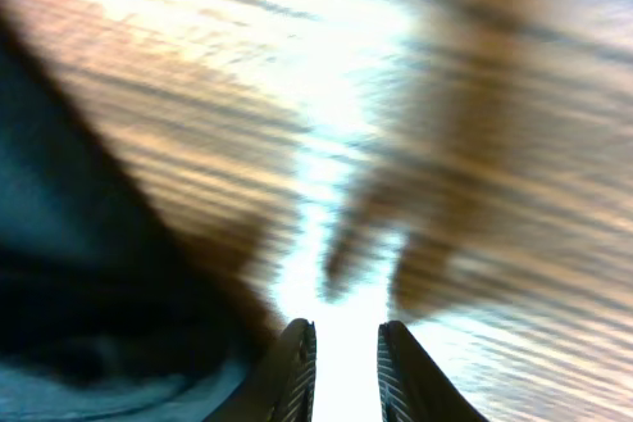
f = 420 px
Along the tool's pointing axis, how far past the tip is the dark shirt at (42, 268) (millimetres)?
16
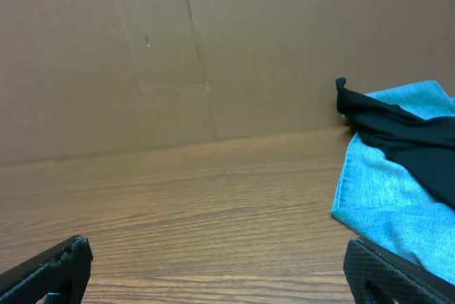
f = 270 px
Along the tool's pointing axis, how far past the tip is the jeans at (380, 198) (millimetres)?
229
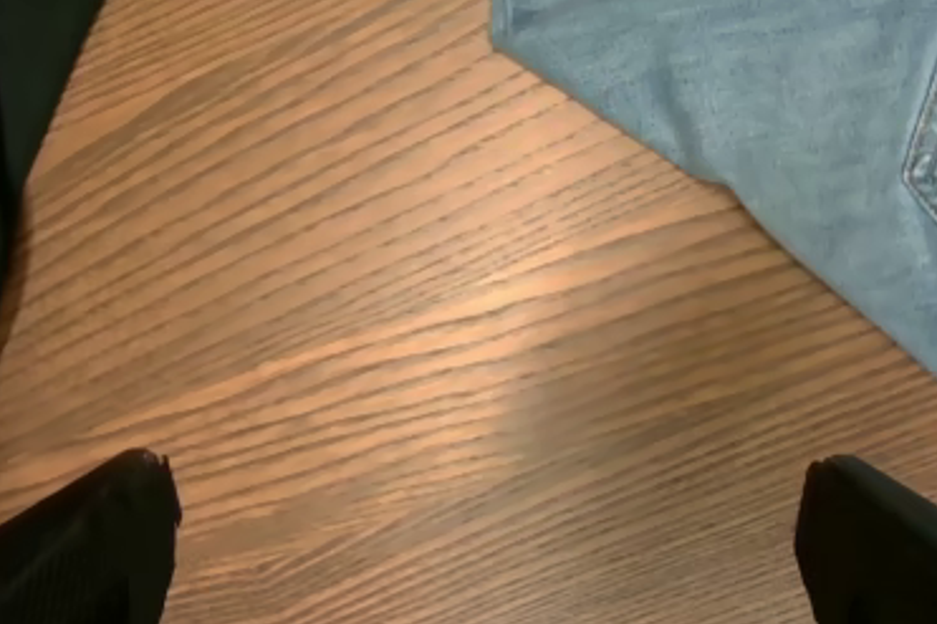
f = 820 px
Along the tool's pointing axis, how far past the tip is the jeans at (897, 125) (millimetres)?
193
